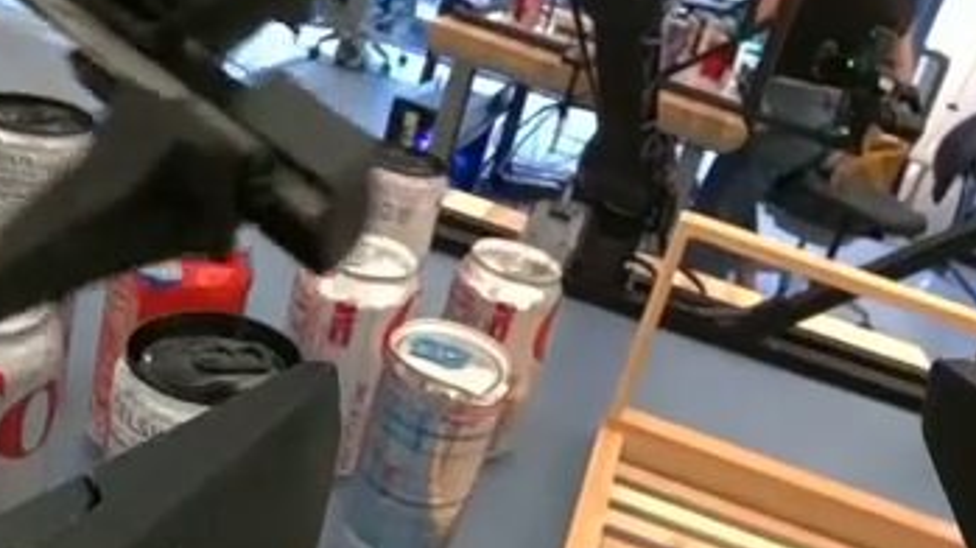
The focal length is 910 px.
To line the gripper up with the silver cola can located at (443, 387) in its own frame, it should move 0.05 m left and 0.12 m down.
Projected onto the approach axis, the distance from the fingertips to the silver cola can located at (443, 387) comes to 0.22 m.
